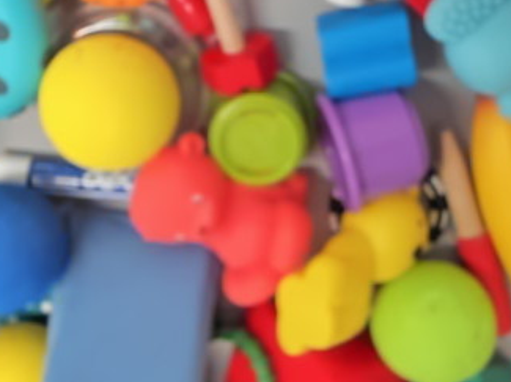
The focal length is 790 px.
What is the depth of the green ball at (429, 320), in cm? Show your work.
Physical size ≈ 5.7 cm
Endpoints: (400, 277), (470, 378)
Size in the image = √((470 - 400)² + (378 - 277)²) = 123 px
Distance from the camera = focal length · physical size / size in the image = 790 · 5.7 / 123 = 36.6 cm
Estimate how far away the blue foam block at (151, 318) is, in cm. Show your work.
Physical size ≈ 7.7 cm
Endpoints: (53, 303), (210, 327)
Size in the image = √((210 - 53)² + (327 - 303)²) = 159 px
Distance from the camera = focal length · physical size / size in the image = 790 · 7.7 / 159 = 38.3 cm
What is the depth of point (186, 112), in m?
0.384
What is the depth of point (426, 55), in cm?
38.6
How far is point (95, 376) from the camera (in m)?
0.369
